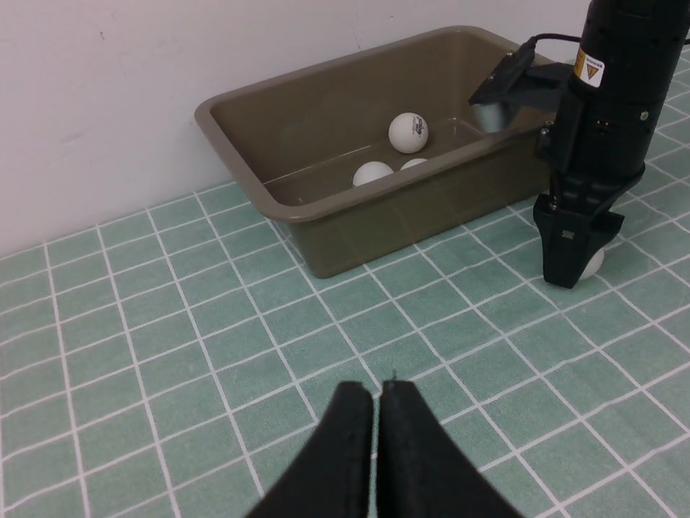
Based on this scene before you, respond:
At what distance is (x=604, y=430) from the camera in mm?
392

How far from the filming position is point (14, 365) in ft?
1.645

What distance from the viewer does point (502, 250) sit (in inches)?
21.04

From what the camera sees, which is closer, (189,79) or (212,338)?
(212,338)

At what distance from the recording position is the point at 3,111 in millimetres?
555

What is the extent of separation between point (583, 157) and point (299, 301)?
23.7 cm

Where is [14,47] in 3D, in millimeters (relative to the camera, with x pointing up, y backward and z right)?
(170, -533, -266)

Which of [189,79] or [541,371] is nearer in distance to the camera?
[541,371]

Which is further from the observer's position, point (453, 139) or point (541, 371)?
point (453, 139)

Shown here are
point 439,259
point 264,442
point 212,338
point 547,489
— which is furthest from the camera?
point 439,259

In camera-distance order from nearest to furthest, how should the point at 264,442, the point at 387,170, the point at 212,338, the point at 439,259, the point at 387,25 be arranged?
the point at 264,442 < the point at 212,338 < the point at 439,259 < the point at 387,170 < the point at 387,25

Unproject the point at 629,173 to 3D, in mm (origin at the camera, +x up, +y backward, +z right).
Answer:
(55, -420, 185)

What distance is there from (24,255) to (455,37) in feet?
1.548

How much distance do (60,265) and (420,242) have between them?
12.73 inches

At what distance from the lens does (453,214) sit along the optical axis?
1.787ft

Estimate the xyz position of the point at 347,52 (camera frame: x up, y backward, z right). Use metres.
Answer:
(0.210, -0.663, 0.003)

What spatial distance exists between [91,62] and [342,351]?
1.087 ft

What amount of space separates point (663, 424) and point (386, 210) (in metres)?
0.238

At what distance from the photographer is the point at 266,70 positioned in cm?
63.6

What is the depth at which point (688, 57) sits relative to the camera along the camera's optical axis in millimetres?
764

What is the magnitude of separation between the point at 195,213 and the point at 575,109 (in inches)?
14.59

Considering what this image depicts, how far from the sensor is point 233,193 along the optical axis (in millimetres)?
653

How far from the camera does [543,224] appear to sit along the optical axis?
0.449 m
